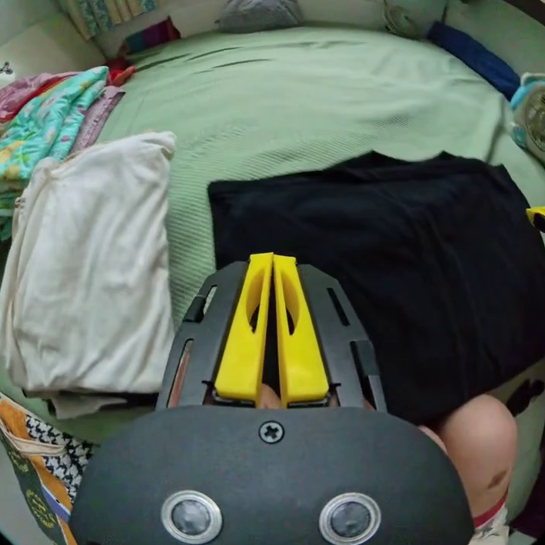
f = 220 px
Work out how far point (450, 223) is from the camera's viewpoint. Use mm. Reply in plain English. -> 290 millimeters from the camera.
Tell me how far into the scene point (131, 157) sits, measured from the camera. Use mm. Reply in plain English. -> About 237 millimeters from the camera.
What's the camera depth reading for point (105, 245), in mm? Reply in plain English. -> About 218 millimeters.
Looking at this photo, what's the depth of point (120, 191), in mm? Reply in plain English. -> It's roughly 230 millimeters from the lens.
If I'm looking through this camera, how far away is point (388, 281), in mm? Reply in plain English. -> It's about 279 millimeters away.
Say the depth of point (261, 124). Use mm. Reply in plain English. -> 380 millimeters from the camera.
Tell me how far into the scene point (373, 161) sits, measured from the camera. Use mm. Reply in plain English. -> Its depth is about 336 millimeters.
